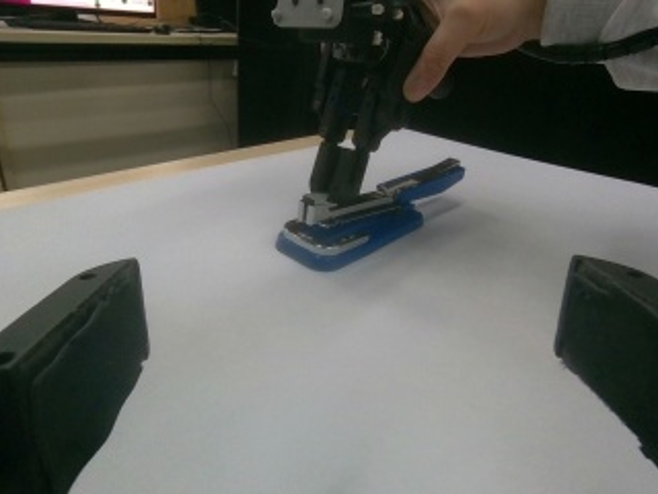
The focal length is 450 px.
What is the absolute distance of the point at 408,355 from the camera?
0.24 m

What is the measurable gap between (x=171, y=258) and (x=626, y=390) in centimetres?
27.8

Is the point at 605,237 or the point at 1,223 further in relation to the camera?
the point at 605,237

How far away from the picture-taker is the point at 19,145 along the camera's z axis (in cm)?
132.0

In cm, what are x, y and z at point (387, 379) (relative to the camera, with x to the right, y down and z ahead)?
(2.9, 6.6, 22.4)

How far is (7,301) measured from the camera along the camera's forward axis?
0.803 ft

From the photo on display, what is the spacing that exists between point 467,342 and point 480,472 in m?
0.09

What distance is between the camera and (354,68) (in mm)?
307

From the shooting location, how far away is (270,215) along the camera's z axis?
385mm

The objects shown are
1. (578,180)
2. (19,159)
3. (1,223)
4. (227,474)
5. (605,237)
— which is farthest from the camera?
(19,159)

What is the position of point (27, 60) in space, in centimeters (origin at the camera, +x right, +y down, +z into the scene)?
(-87.2, -53.9, 123.9)

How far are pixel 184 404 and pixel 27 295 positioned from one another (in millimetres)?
132

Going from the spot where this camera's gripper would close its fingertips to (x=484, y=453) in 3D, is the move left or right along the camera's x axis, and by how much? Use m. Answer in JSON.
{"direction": "right", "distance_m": 0.061}

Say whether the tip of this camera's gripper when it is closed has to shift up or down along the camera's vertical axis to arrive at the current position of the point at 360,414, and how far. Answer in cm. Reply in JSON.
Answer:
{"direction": "down", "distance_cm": 6.8}

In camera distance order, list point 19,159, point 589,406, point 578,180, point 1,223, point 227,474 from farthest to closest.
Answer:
point 19,159, point 578,180, point 1,223, point 589,406, point 227,474

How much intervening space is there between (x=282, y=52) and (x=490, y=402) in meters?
1.50

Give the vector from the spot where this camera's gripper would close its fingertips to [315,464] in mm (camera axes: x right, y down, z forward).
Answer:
(-9, 79, 63)

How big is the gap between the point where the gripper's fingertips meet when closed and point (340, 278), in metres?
0.19

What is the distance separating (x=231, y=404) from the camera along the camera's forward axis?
0.652 feet

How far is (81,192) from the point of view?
0.39 m

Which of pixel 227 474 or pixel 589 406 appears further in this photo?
pixel 589 406

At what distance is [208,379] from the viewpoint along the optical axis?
210mm

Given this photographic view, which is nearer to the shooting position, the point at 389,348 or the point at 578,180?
the point at 389,348

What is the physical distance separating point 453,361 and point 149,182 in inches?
12.66

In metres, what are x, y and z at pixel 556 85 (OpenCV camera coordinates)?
(0.438, -0.313, 0.882)

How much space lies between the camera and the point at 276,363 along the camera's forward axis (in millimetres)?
226

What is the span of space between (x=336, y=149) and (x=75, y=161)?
1.44m
